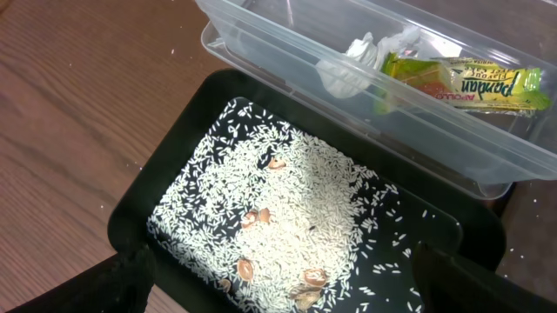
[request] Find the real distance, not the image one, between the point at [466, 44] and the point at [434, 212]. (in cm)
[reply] 16.5
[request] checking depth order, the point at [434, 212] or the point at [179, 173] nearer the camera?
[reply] point at [434, 212]
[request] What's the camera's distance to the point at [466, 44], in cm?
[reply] 26.9
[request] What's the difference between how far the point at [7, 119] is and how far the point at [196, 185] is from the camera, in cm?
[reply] 5.5
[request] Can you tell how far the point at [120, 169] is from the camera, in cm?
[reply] 29.5
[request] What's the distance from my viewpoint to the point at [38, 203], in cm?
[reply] 30.0
